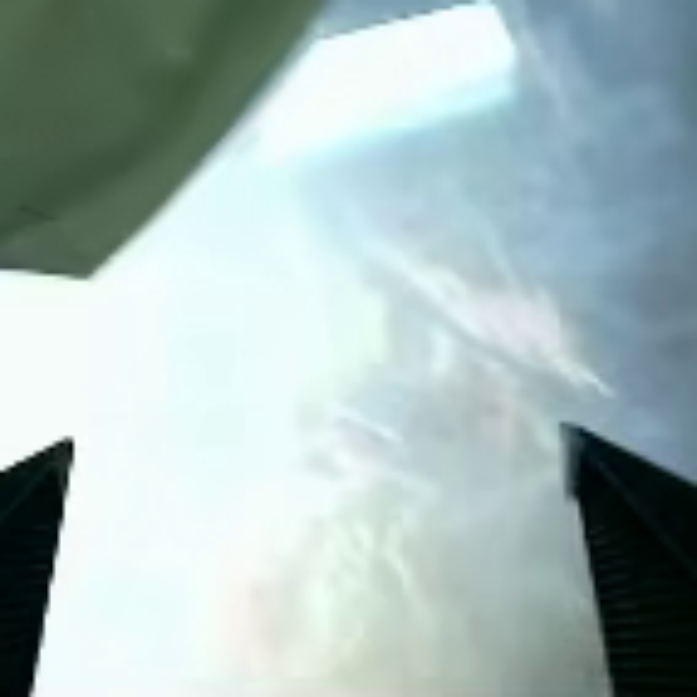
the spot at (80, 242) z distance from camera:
0.42 m
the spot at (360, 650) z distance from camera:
0.42 m
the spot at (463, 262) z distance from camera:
0.46 m
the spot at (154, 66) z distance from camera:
0.43 m
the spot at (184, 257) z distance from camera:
0.43 m
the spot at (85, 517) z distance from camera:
0.40 m
